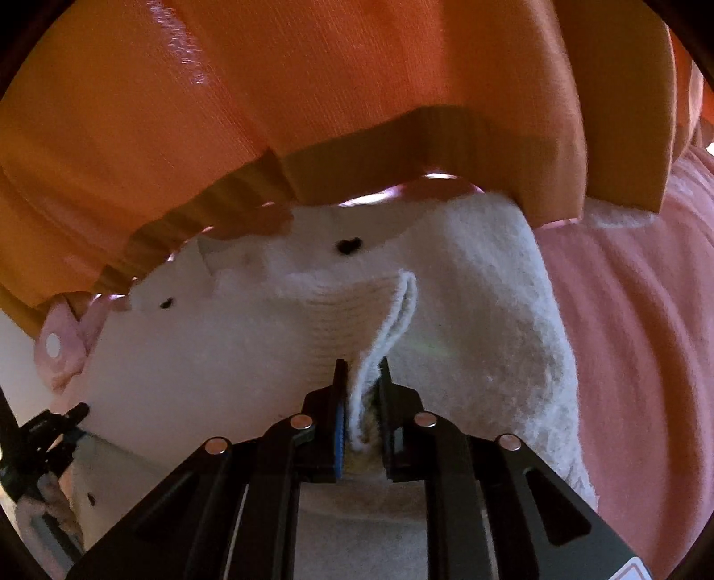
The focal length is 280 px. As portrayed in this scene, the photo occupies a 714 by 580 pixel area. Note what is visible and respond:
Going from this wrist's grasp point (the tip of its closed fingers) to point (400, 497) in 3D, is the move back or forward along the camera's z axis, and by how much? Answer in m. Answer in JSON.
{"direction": "back", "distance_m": 0.037}

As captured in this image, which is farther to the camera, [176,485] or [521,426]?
[521,426]

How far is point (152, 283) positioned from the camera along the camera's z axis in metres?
0.29

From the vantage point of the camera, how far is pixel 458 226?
0.525ft

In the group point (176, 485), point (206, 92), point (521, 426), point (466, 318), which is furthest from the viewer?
point (206, 92)

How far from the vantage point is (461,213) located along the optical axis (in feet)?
0.54

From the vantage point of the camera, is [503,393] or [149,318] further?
[149,318]

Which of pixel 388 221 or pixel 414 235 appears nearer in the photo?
pixel 414 235

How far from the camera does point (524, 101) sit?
0.385 feet

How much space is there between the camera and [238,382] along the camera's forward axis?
0.534ft

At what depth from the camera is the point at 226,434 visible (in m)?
0.14

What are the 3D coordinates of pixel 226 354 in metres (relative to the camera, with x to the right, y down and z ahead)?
(-0.094, 0.039, 0.180)

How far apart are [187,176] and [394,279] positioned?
0.843ft

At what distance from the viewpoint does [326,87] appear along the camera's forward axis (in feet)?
0.55

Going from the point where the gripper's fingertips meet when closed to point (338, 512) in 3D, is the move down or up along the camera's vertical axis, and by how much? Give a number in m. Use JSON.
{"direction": "down", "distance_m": 0.059}

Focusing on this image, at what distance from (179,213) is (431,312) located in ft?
1.04

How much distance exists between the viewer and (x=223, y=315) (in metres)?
0.20

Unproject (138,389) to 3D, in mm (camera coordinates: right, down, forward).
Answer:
(-212, 87, 195)

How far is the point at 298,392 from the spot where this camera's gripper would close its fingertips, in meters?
0.04

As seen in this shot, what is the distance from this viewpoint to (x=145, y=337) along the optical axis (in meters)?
0.24

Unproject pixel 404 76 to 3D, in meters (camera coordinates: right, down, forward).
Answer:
(0.037, -0.174, 0.162)

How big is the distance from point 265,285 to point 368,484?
15.6 centimetres

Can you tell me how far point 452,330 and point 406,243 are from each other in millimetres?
68

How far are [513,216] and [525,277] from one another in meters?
0.05

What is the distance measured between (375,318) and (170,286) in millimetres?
266

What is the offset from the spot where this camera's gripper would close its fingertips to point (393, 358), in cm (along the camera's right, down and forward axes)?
(1.6, -0.8, 0.0)

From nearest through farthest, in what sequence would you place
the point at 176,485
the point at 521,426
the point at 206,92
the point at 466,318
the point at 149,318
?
the point at 176,485
the point at 521,426
the point at 466,318
the point at 206,92
the point at 149,318
